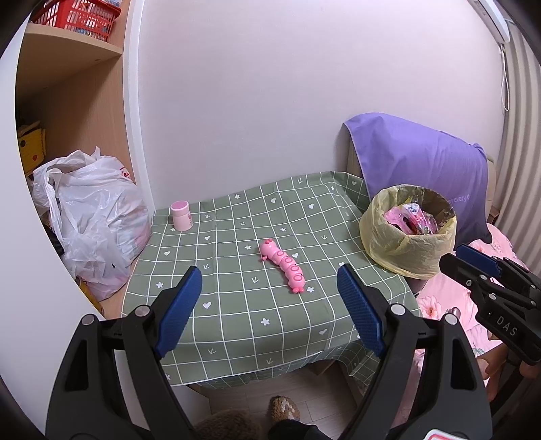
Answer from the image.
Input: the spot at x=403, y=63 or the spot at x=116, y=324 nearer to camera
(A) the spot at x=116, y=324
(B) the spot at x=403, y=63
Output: A
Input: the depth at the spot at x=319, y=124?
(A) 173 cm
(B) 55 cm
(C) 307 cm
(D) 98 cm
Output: B
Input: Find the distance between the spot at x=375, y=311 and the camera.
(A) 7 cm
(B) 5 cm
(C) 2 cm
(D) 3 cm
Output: A
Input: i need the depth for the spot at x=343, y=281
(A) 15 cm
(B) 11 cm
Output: B
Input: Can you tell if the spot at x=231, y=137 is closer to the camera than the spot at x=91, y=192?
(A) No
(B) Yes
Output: A
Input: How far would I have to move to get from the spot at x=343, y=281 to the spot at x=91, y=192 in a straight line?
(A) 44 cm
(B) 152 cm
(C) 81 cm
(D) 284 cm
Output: A
